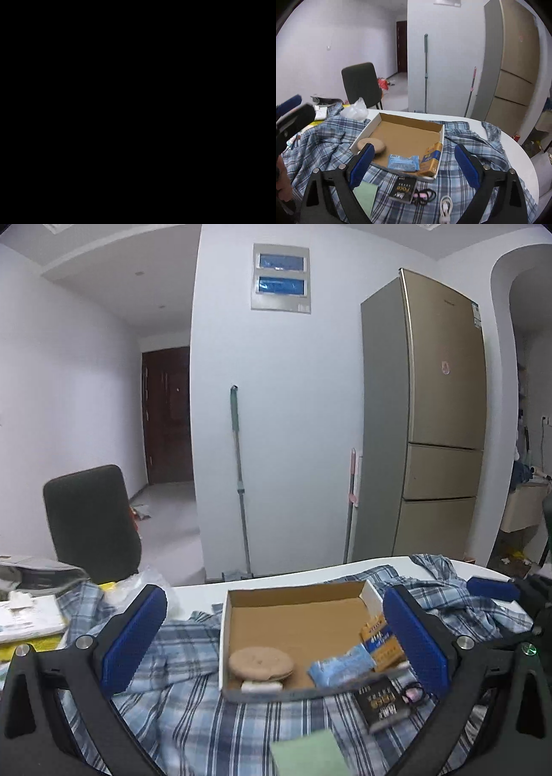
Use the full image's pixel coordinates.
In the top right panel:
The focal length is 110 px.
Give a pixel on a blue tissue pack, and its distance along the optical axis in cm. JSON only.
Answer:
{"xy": [403, 163], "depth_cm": 23.9}

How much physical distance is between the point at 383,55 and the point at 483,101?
2.943 metres

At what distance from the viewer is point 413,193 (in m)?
0.178

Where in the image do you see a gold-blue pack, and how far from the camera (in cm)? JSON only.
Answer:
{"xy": [430, 158], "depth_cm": 23.5}

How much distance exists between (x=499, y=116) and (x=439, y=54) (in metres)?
0.949

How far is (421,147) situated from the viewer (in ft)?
1.022

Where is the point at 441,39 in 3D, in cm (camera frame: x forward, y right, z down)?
(96.2, 32.9, -86.8)

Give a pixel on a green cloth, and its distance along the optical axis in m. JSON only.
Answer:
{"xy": [364, 195], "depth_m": 0.178}

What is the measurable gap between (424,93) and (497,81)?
938 mm

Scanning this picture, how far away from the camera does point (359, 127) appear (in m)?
0.342

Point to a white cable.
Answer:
(445, 210)

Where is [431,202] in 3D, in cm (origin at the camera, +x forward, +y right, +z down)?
(17.8, 4.0, 20.0)

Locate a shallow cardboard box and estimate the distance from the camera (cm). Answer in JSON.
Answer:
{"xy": [412, 120], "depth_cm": 36.2}

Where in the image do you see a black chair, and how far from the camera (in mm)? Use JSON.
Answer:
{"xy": [360, 84], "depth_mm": 941}

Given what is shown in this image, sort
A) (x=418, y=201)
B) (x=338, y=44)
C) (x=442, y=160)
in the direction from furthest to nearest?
(x=338, y=44) → (x=442, y=160) → (x=418, y=201)

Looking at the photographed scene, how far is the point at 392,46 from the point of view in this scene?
3114 mm

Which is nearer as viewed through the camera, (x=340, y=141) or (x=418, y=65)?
(x=340, y=141)

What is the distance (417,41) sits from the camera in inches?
40.94

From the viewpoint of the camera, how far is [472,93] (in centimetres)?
122.7

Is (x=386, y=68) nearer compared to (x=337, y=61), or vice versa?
(x=337, y=61)

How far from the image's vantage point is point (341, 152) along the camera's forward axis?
28.0 cm

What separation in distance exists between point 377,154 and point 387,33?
3.628 m

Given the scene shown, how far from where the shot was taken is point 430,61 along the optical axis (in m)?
1.153
